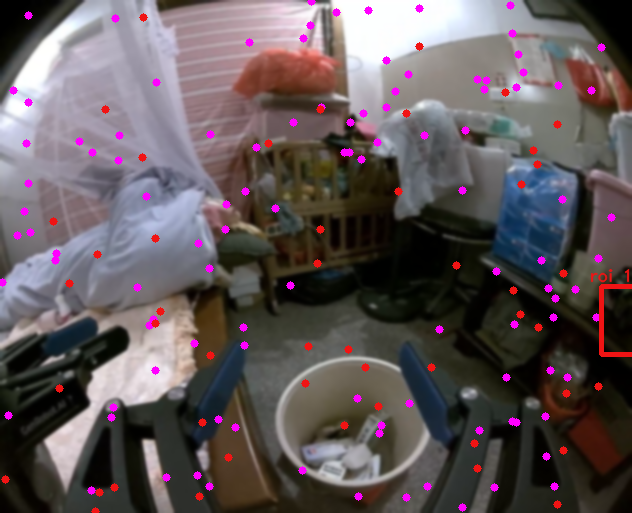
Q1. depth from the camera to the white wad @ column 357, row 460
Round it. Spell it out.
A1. thirty-nine centimetres

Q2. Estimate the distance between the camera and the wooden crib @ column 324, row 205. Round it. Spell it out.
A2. one hundred eight centimetres

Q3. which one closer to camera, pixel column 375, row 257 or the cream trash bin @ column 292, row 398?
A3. the cream trash bin @ column 292, row 398

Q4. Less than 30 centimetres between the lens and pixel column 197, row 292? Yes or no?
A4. no

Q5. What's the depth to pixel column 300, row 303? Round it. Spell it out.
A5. one hundred twenty-nine centimetres

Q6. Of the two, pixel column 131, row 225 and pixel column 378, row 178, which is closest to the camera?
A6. pixel column 131, row 225

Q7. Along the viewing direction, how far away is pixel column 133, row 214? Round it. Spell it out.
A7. forty-four centimetres

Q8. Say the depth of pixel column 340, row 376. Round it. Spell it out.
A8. forty-six centimetres

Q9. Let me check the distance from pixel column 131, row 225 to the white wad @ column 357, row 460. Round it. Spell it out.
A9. seventy-one centimetres

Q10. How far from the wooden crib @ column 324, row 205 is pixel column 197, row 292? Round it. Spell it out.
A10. seventy-three centimetres

